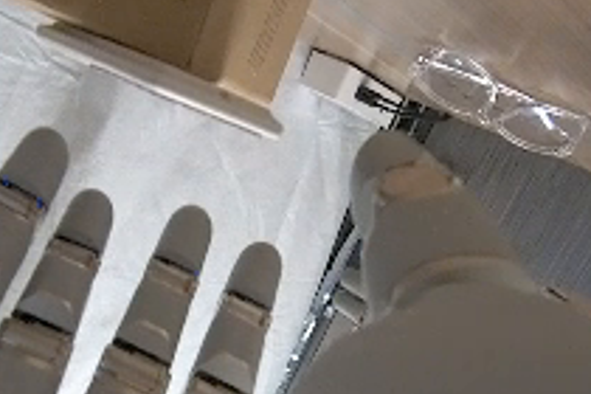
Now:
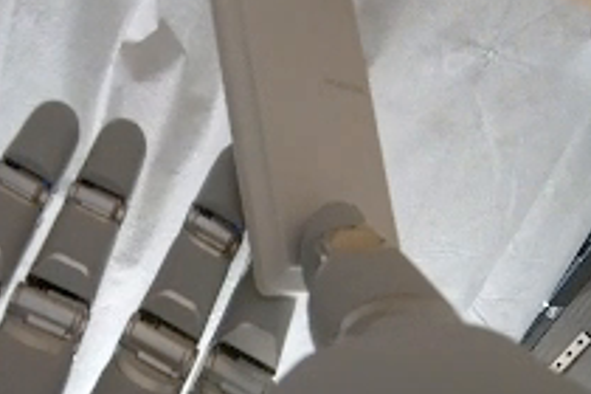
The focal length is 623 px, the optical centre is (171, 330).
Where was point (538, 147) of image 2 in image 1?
[276, 180]
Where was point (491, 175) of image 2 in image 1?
[239, 209]
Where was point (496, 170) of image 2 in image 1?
[243, 204]
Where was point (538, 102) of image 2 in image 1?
[268, 141]
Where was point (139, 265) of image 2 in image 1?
out of view
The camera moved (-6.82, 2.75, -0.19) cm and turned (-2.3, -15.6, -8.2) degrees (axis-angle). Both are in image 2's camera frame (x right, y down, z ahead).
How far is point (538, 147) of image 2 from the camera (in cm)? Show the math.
Match in image 1: (276, 180)
Lens distortion: small, but non-square pixels can throw off triangulation
Estimated depth ≈ 85.0 cm
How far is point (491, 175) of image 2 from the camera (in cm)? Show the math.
Match in image 1: (239, 209)
Lens distortion: small, but non-square pixels can throw off triangulation
Estimated depth ≈ 85.3 cm
